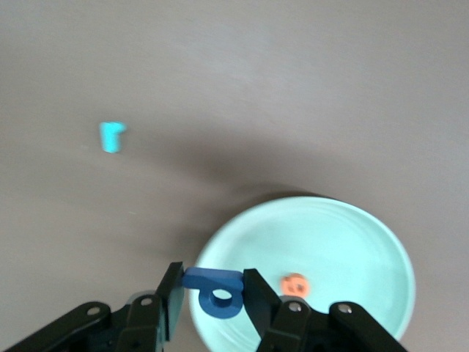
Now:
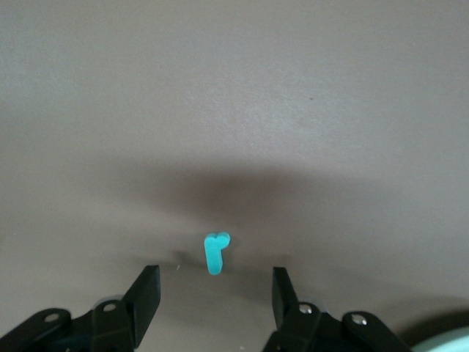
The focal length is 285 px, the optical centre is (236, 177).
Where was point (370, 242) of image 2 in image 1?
[229, 138]
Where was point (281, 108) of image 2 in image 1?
[167, 25]
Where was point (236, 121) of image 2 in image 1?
[131, 32]
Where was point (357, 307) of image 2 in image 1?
[217, 187]
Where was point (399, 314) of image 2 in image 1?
[247, 194]
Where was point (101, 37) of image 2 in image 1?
out of view
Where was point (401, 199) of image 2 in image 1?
[253, 107]
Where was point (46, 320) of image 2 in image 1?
on the gripper
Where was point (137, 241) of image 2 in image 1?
[52, 124]
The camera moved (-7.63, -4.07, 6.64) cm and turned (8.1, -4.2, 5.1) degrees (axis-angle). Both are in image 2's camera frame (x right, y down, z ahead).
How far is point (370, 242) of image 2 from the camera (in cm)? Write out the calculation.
Match in image 1: (229, 138)
Lens distortion: small
Corrected for the turn = (229, 138) rotated by (-8.1, 4.2, -5.1) degrees = (248, 178)
Shift in x = 248 - 370 = -122 px
Pixels from centre = 248 - 236 = 12 px
Depth = (focal length * move right - pixels from centre * move ahead) / shift = (285 * (-7.63) - 12 * 6.64) / (-122) = (-2174.55 - 79.68) / (-122) = -2254.23 / (-122) = 18.5 cm
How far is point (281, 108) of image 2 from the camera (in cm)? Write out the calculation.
Match in image 1: (167, 25)
Lens distortion: small
Corrected for the turn = (167, 25) rotated by (-8.1, 4.2, -5.1) degrees = (182, 80)
Shift in x = 182 - 281 = -99 px
Pixels from centre = 182 - 236 = -54 px
Depth = (focal length * move right - pixels from centre * move ahead) / shift = (285 * (-7.63) - (-54) * 6.64) / (-99) = (-2174.55 - (-358.56)) / (-99) = -1815.99 / (-99) = 18.3 cm
